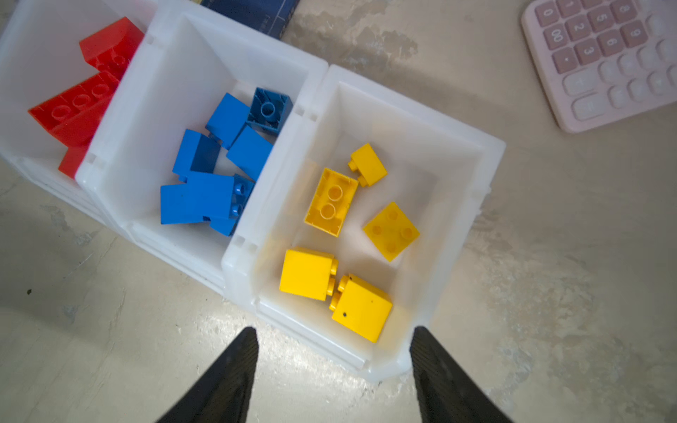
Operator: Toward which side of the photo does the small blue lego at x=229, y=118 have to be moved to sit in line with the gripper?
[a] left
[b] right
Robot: b
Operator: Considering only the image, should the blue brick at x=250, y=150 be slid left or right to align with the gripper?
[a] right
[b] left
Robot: a
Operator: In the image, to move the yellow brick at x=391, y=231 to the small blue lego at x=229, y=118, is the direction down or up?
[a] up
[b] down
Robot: a
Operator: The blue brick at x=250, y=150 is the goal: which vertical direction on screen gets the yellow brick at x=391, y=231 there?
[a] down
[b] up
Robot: b
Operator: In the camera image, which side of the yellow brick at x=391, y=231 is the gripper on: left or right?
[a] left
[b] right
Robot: a
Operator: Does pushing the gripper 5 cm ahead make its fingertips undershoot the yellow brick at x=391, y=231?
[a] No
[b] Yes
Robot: b
